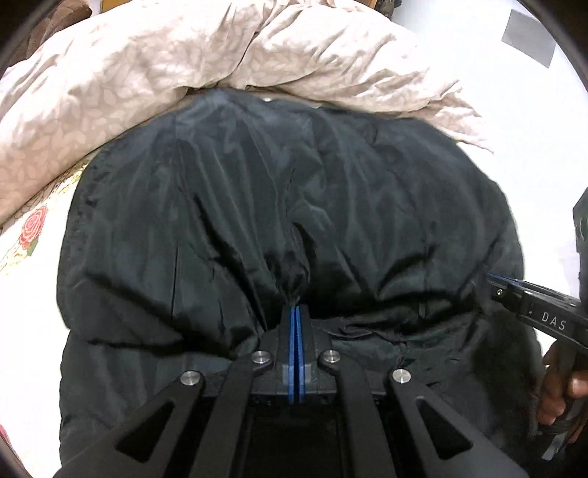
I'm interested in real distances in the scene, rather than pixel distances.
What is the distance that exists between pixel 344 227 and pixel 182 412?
11.8 centimetres

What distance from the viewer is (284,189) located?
129mm

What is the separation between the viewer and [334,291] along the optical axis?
12.2cm

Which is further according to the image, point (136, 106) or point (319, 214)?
point (136, 106)

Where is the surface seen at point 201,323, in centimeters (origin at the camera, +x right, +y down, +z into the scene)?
(-4.6, 3.6, 10.6)

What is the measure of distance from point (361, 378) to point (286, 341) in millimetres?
32

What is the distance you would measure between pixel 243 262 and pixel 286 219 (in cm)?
3.4

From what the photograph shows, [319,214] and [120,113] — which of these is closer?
[319,214]

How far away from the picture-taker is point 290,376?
2.55 inches

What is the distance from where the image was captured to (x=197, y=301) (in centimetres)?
10.7

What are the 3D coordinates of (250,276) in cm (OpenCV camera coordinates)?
(-2.1, 1.2, 11.5)

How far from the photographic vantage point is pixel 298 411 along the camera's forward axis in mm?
61

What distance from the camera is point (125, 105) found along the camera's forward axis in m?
0.189

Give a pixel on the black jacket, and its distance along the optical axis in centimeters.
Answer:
[294,206], 12.7 centimeters

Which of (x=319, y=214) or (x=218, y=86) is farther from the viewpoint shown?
(x=218, y=86)

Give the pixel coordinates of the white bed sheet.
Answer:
[33,331]

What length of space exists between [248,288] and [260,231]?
0.101 ft

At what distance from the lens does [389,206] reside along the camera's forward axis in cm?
13.7

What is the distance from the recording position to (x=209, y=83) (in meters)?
0.295
